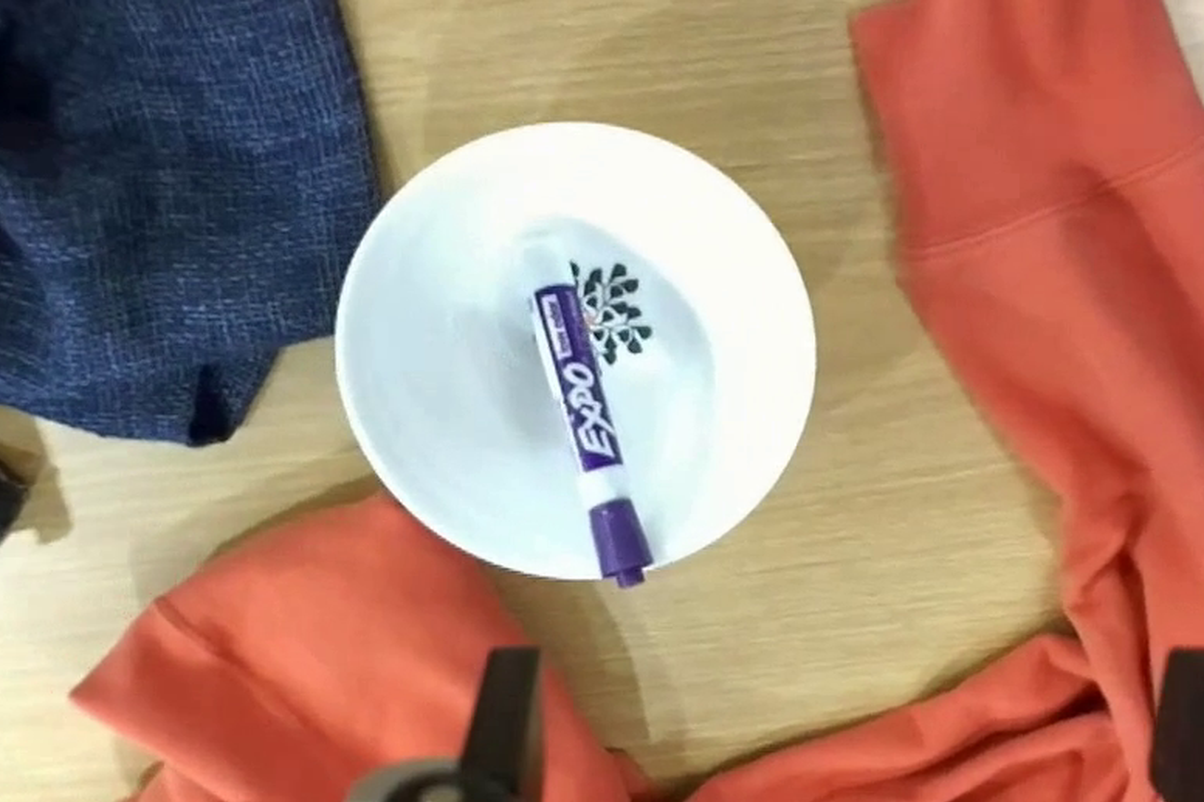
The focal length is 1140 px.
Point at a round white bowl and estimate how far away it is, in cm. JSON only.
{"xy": [453, 356], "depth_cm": 40.1}
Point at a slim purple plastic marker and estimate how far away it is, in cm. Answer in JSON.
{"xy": [591, 424], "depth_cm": 37.6}
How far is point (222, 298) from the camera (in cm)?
38.9
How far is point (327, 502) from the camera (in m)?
0.452
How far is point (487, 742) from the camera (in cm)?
12.9
